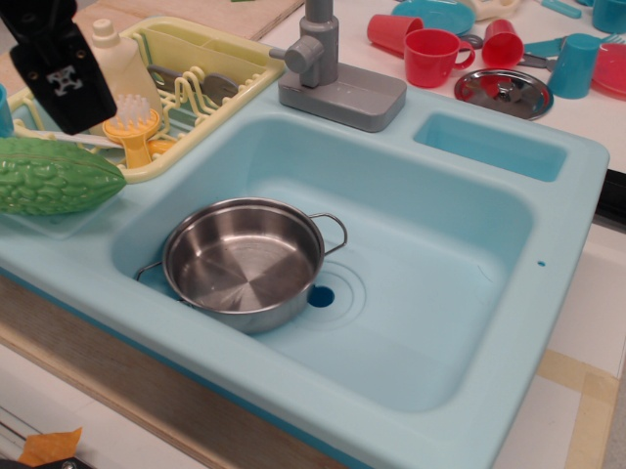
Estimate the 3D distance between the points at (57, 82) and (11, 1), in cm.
3.3
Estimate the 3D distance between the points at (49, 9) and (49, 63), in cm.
2.0
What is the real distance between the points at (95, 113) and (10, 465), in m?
0.160
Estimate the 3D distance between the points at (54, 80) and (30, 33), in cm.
2.1
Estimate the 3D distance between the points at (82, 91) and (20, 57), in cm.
3.4
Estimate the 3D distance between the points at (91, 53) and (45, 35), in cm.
2.3
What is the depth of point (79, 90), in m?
0.259
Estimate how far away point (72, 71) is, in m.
0.233
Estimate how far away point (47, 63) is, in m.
0.229
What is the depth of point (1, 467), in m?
0.260
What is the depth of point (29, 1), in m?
0.223
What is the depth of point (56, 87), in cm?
23.4
